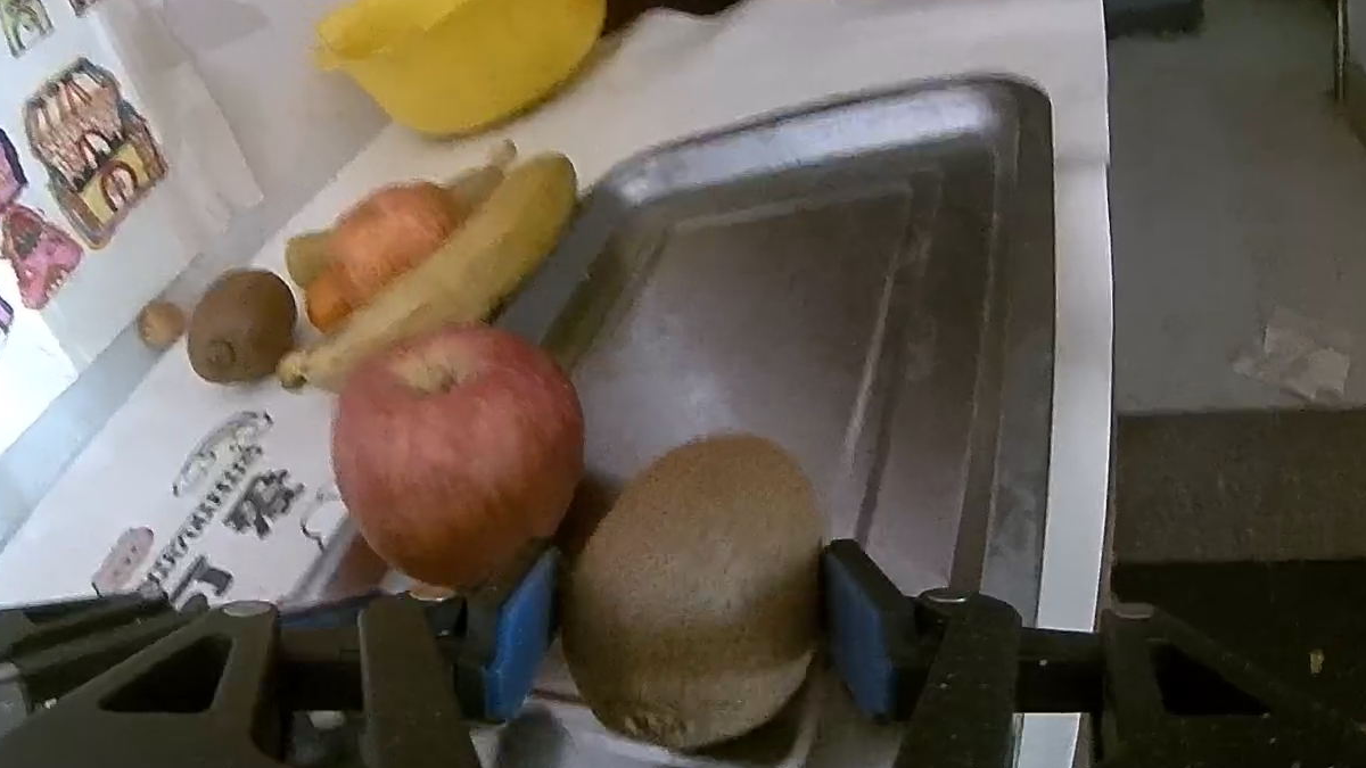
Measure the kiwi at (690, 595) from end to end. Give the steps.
Real span: about 4.9 cm
Edges: (685, 749), (697, 441)
Span in pixels = sqrt((697 - 685)^2 + (749 - 441)^2) = 308 px
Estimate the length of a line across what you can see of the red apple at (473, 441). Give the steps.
Real span: about 6.6 cm
Edges: (352, 514), (571, 383)
Span in pixels = sqrt((571 - 352)^2 + (514 - 383)^2) = 255 px
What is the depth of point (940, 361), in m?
0.221
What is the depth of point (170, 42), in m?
0.455
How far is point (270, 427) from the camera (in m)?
0.342
